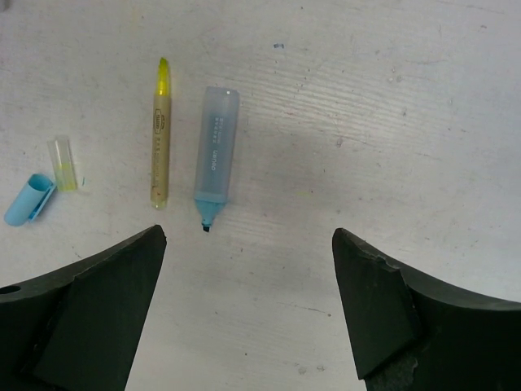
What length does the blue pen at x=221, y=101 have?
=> 4.0 in
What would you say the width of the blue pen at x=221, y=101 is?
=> 0.9 in
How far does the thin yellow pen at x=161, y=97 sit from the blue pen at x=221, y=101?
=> 1.7 in
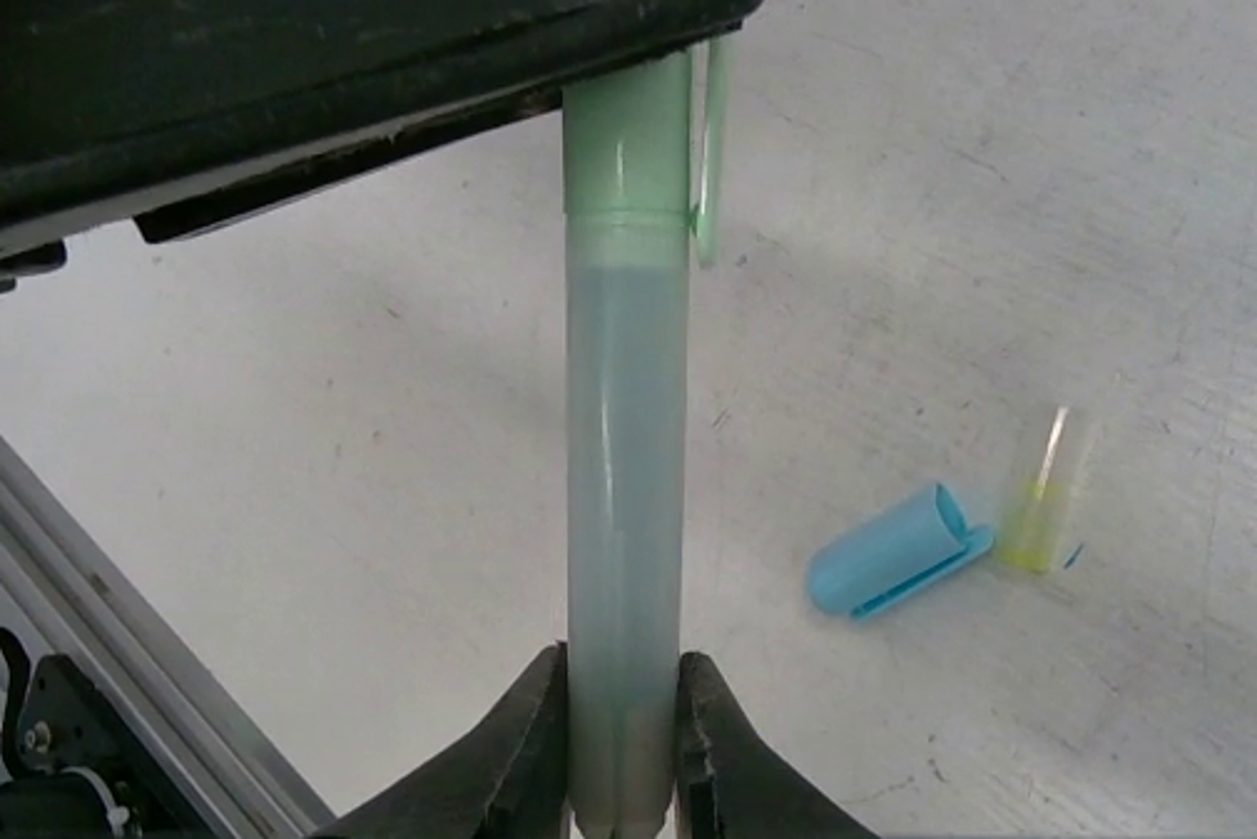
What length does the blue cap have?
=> 1.6 in
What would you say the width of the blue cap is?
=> 0.8 in
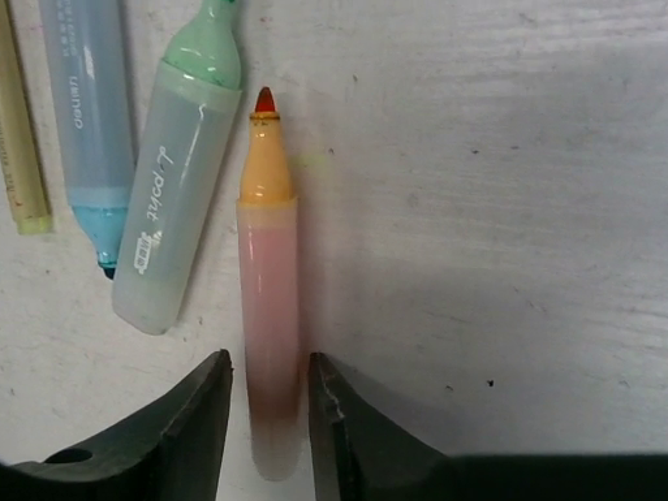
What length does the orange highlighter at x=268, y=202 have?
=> 4.3 in
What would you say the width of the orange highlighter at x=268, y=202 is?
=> 0.6 in
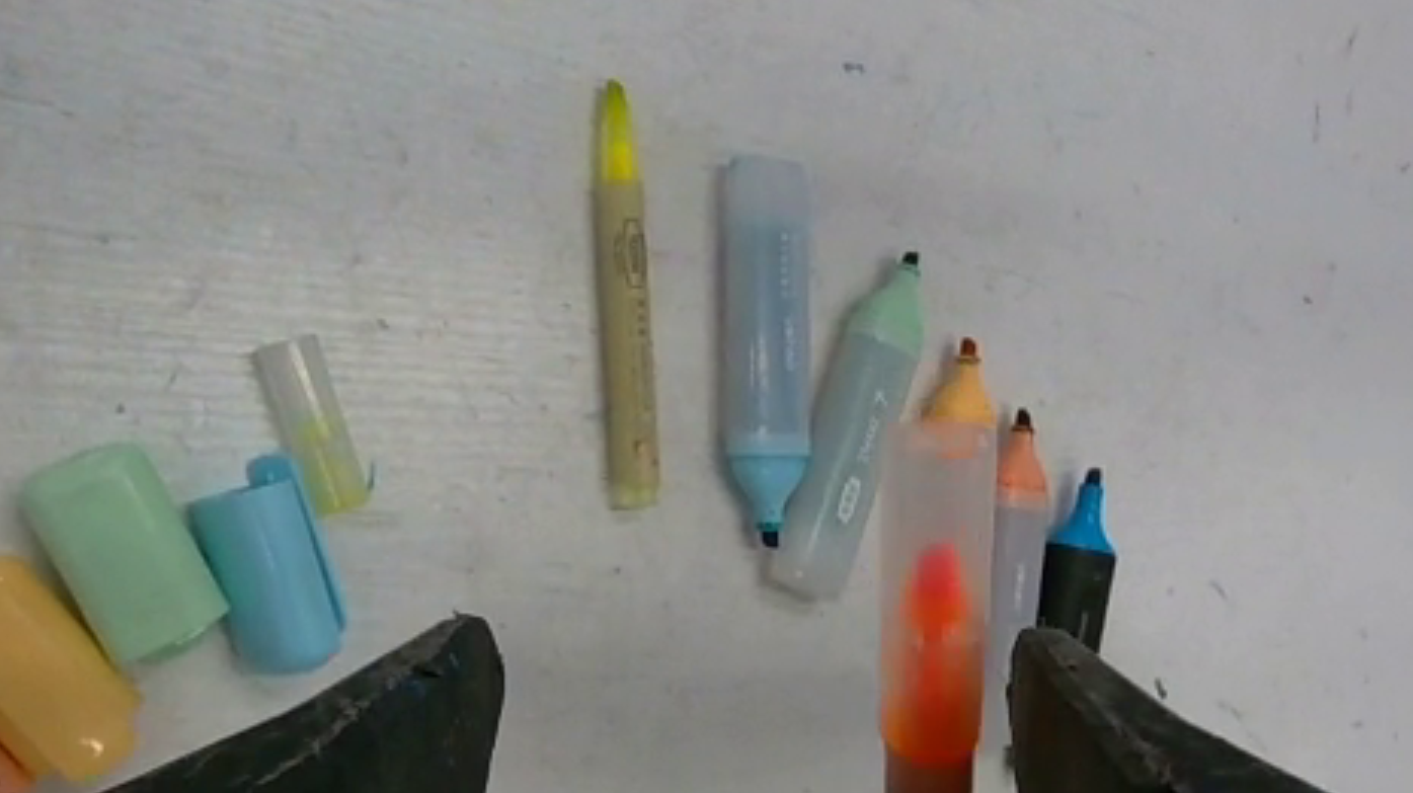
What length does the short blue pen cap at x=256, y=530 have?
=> 1.5 in
